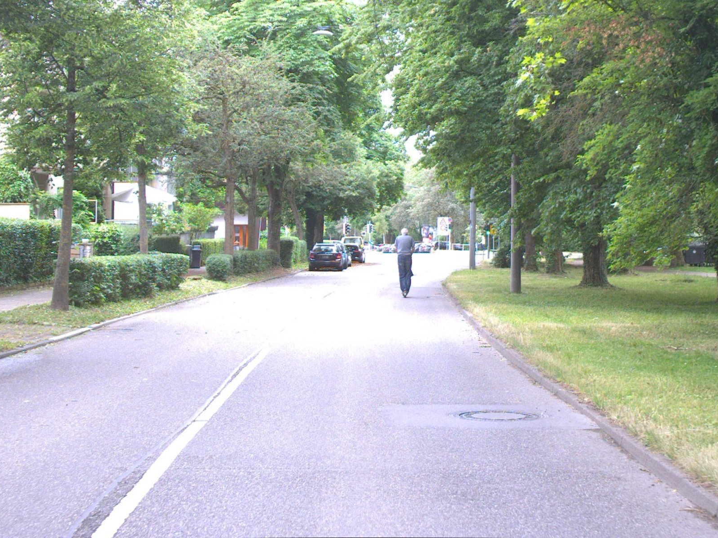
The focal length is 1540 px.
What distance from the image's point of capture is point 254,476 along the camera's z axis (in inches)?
398

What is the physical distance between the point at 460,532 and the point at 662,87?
1364cm

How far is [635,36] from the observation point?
2074 centimetres

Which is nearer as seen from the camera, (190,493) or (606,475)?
(190,493)

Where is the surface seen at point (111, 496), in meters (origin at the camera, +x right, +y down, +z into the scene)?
(-1.47, 1.34, 9.14)

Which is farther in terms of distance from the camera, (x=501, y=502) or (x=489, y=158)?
(x=489, y=158)

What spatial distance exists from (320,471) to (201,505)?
57.1 inches

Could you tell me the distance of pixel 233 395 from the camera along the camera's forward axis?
1523 cm

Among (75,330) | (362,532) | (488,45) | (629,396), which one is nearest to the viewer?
(362,532)

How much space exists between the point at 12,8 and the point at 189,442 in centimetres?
1092

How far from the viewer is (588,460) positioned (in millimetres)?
10927

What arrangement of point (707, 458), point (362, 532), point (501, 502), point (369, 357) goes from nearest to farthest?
1. point (362, 532)
2. point (501, 502)
3. point (707, 458)
4. point (369, 357)

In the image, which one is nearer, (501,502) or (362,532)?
(362,532)

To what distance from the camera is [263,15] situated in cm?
6679

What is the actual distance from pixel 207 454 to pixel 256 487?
1.43 metres

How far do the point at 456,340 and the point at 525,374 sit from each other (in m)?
6.51

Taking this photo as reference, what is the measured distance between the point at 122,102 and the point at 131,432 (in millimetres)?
15050

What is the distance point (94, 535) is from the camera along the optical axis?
26.5 feet

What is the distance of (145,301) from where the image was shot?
32.8 m

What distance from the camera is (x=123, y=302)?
31.8 m

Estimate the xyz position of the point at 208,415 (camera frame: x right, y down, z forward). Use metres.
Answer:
(-1.32, 1.28, 13.53)

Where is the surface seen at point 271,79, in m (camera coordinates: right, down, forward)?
(-3.08, -6.66, 54.19)

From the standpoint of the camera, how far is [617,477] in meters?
10.1
